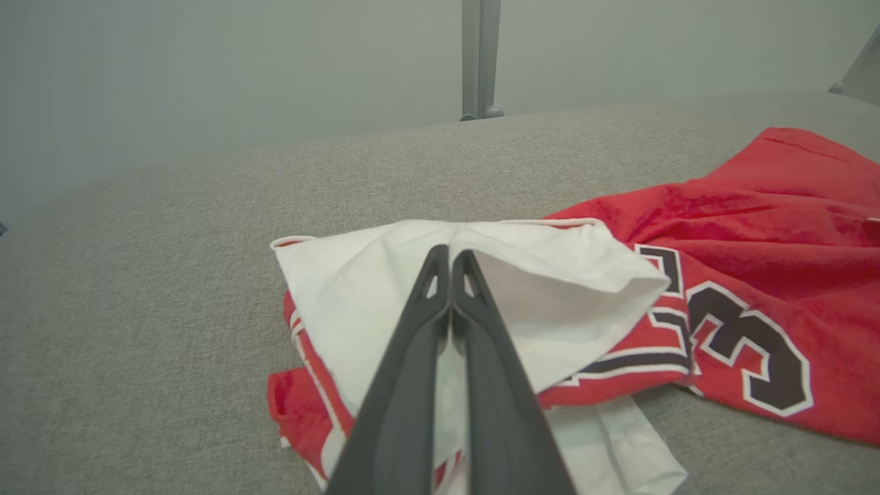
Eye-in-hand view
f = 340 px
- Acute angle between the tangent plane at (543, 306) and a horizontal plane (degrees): 63°
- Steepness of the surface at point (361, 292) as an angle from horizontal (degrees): 18°
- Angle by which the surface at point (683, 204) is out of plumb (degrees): 46°
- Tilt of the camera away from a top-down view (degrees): 44°
